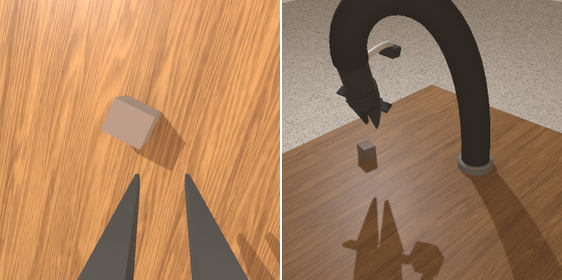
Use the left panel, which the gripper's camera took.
Euclidean distance, fingertips → the block? Answer in m. -> Distance is 0.091 m.
